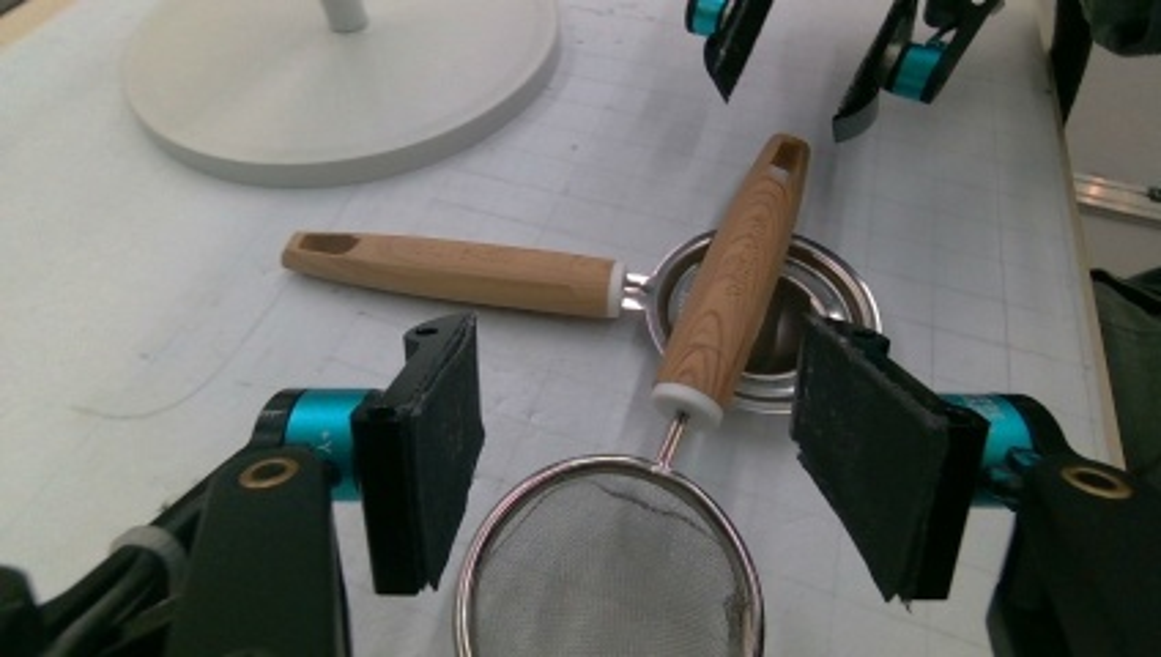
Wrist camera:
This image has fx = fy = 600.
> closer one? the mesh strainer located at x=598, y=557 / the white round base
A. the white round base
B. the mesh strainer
B
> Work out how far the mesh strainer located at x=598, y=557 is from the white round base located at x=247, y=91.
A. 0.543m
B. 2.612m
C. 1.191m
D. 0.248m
D
